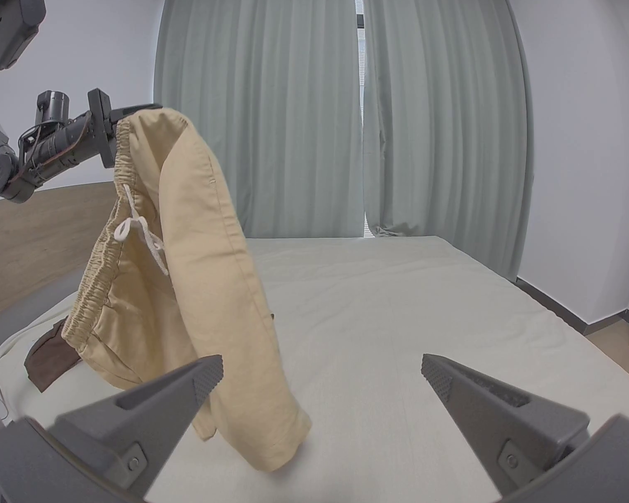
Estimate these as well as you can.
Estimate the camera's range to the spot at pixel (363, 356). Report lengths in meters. about 0.443 meters
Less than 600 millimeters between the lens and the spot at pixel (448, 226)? no
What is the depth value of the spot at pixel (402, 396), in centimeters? about 33.3 centimeters
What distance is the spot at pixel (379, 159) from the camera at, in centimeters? about 127.6 centimeters
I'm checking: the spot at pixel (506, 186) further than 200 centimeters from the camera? no
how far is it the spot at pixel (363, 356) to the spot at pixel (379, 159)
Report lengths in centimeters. about 121.1 centimeters
